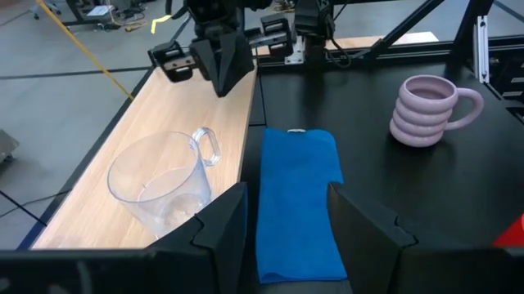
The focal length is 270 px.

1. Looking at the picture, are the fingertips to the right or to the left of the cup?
right
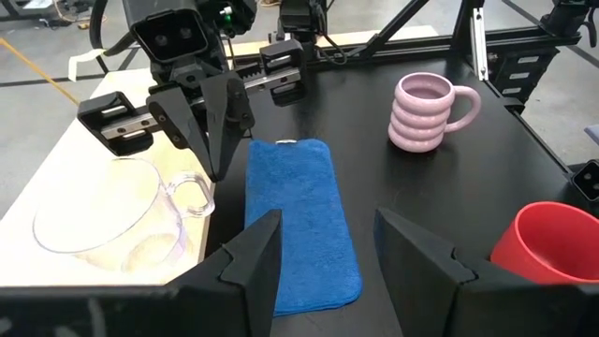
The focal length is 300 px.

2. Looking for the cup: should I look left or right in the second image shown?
left
